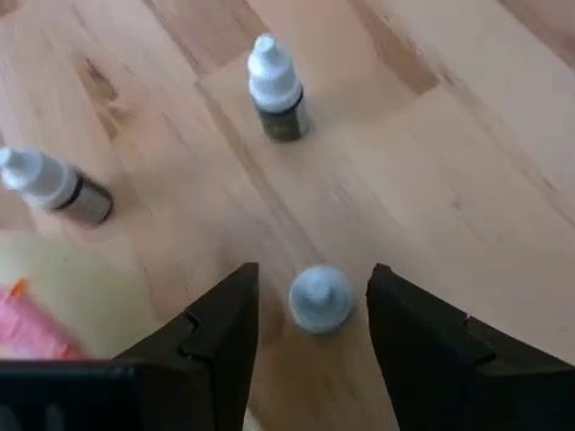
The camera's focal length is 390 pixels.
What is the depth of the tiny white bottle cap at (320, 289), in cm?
13.4
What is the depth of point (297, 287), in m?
0.13
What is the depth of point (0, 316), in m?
0.09
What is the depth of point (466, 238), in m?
0.14
